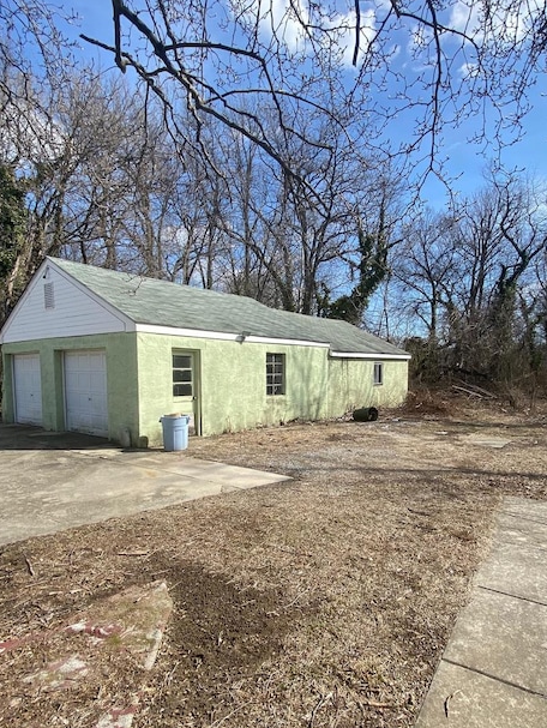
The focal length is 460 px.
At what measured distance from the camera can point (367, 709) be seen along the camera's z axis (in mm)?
2165

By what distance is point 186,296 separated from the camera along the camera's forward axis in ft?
45.7

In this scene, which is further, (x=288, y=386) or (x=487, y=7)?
(x=288, y=386)

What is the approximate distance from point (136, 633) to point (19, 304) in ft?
41.8

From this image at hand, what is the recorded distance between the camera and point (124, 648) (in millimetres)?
2700

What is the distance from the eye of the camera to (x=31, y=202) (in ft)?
62.8

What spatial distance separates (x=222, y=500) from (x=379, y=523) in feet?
6.80

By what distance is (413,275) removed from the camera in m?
27.2

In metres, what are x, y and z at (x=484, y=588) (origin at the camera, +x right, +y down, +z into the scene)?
(1.66, 1.77, 3.44)

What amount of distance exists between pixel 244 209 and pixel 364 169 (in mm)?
1781

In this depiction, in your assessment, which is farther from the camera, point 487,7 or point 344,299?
point 344,299

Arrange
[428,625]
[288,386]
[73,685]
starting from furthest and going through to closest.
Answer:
[288,386] > [428,625] > [73,685]

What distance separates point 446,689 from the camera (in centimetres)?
230

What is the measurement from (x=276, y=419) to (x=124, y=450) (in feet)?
16.8

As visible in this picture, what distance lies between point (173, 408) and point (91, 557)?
686 centimetres

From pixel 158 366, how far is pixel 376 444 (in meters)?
5.26

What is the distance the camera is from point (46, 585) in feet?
11.7

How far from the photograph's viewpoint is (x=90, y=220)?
18.0m

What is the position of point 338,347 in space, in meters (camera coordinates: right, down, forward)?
(2.39, -0.56, 16.68)

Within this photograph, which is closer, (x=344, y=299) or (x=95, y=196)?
(x=95, y=196)

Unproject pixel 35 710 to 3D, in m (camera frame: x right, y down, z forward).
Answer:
(-1.16, 1.70, 2.22)

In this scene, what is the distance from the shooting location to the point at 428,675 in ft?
7.89

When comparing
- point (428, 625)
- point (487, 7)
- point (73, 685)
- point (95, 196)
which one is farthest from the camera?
point (95, 196)
